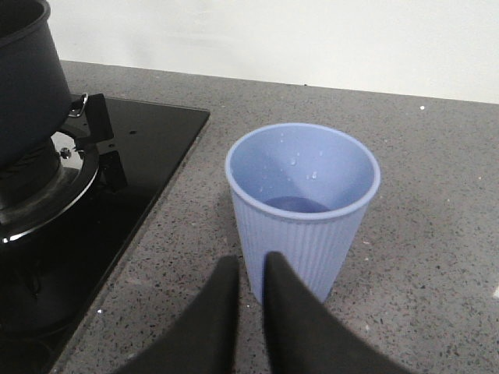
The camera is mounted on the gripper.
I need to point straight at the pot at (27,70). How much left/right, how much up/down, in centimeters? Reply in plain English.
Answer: 15.4 centimeters left and 4.8 centimeters up to line up with the pot at (27,70).
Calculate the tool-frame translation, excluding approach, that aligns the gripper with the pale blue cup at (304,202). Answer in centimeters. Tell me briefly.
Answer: It's 3.7 centimeters right and 3.6 centimeters down.
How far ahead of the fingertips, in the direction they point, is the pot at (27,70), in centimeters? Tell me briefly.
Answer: About 18.0 centimeters along the axis.
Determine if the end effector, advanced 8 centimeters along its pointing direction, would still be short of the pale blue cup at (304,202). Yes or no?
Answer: Yes.
